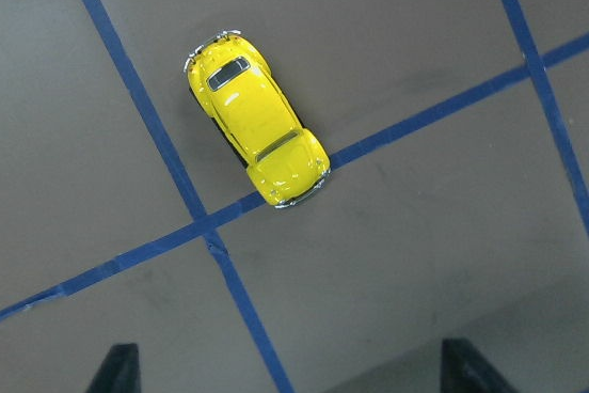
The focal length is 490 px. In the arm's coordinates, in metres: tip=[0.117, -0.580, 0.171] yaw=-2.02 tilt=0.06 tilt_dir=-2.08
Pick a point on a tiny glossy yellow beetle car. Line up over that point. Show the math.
Tiny glossy yellow beetle car: at (257, 129)
Where the gripper would land: (253, 236)
Error right in the picture: about 0.001 m
Error up in the picture: about 0.072 m
Picture right, in the arm's axes = (cos(yaw), sin(yaw)) = (cos(-2.02), sin(-2.02)) = (-0.434, -0.901)
Picture up, in the arm's axes = (-sin(yaw), cos(yaw)) = (0.901, -0.434)
Move = error right * picture right + error up * picture up = 0.001 * (-0.434, -0.901) + 0.072 * (0.901, -0.434) = (0.064, -0.032) m
Target = tip + move = (0.117, -0.580) + (0.064, -0.032) = (0.181, -0.612) m
Distance to move = sqrt(0.064^2 + (-0.032)^2) = 0.072 m
Lined up before moving (within 0.02 m)? 0.072 >= 0.02, so no
